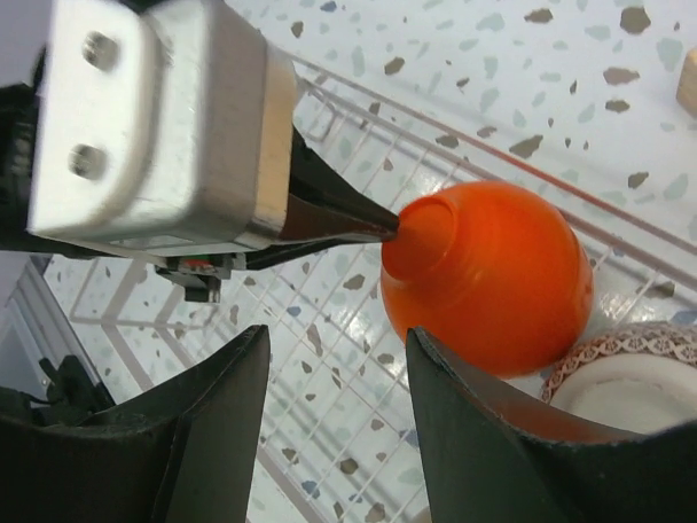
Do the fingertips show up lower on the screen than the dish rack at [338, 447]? no
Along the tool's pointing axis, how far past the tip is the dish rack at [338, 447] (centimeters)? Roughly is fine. 5
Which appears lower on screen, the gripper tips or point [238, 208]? the gripper tips
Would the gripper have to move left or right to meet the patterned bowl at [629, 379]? right
